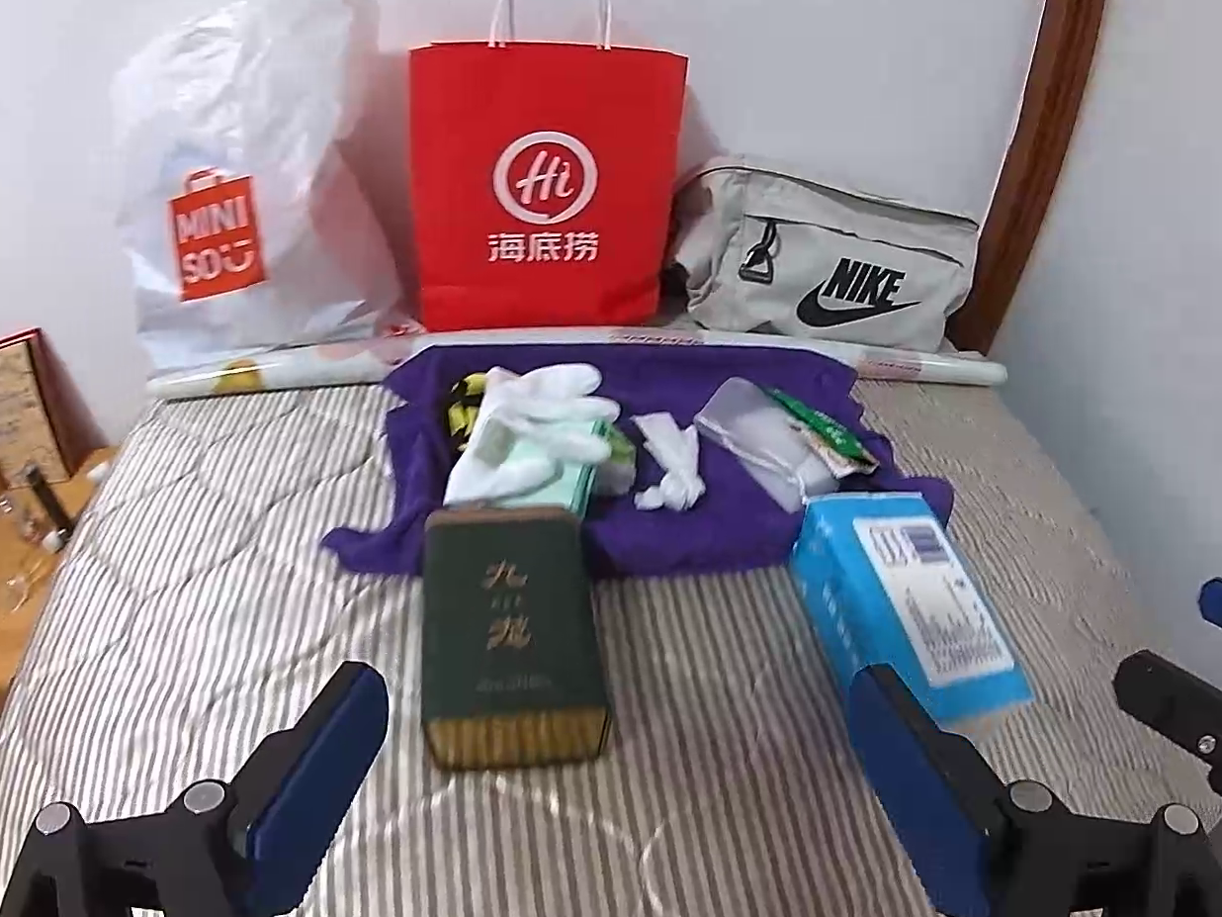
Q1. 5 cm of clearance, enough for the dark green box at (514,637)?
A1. no

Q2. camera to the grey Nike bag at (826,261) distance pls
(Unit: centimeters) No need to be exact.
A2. 52 cm

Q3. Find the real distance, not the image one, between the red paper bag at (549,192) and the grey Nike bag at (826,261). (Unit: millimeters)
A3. 265 mm

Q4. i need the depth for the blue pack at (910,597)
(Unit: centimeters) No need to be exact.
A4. 30 cm

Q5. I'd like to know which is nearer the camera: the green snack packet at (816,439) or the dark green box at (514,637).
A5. the dark green box

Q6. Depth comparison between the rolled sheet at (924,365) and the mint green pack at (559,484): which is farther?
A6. the rolled sheet

